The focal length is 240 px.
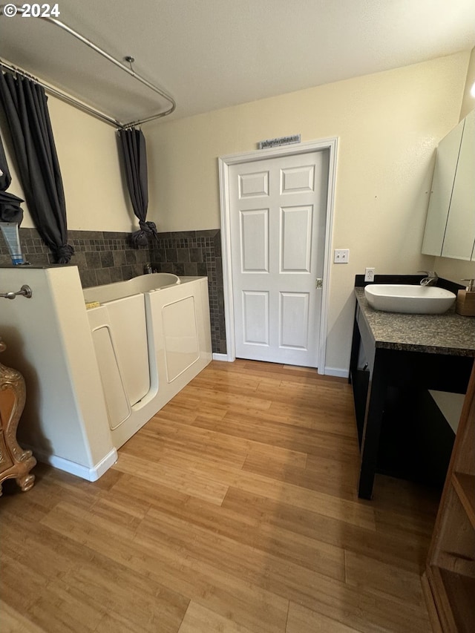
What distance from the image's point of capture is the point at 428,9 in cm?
120

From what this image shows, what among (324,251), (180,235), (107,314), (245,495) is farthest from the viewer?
(180,235)

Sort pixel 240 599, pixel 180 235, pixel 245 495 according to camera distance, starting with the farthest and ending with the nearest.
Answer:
pixel 180 235, pixel 245 495, pixel 240 599

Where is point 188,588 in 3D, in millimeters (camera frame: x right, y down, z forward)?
(-177, 975, 867)

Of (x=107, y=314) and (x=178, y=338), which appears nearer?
(x=107, y=314)

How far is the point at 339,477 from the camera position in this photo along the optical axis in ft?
4.16

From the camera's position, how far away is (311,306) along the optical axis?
223cm

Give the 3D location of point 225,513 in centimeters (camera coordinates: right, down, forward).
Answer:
(-6, 91, 111)

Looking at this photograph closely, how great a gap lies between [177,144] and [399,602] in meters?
3.12

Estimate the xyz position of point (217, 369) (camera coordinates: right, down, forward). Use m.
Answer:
(-0.21, 0.54, 2.48)

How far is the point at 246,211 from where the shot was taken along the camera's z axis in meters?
2.22

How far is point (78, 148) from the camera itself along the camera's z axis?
6.24 ft

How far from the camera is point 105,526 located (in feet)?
3.53

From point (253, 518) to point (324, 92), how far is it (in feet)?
8.87

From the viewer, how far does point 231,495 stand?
1.19 meters

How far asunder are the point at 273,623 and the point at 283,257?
2.11 metres

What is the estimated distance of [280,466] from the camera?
1.34 m

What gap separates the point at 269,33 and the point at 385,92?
89 centimetres

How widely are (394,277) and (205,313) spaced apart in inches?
65.9

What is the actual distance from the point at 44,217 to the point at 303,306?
210 cm

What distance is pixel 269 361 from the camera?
254 centimetres

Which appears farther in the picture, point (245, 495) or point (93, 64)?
point (93, 64)

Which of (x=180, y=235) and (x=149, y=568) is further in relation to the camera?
(x=180, y=235)
